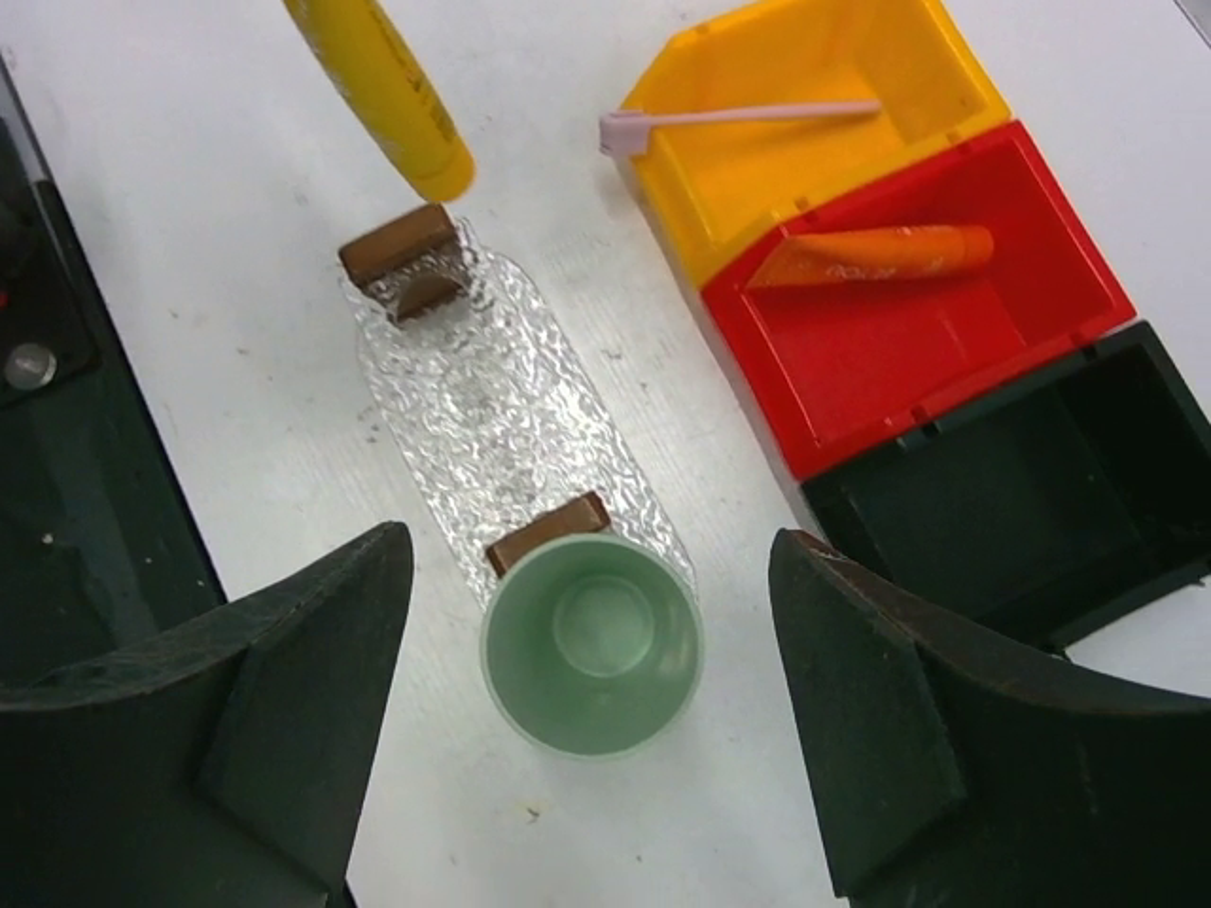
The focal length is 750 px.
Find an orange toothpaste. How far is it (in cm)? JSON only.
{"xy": [931, 250], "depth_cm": 40.8}
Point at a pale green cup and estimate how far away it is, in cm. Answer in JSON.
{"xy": [591, 647], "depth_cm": 41.4}
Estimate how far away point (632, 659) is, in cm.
41.1
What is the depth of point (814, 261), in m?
0.390
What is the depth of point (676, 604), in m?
0.320
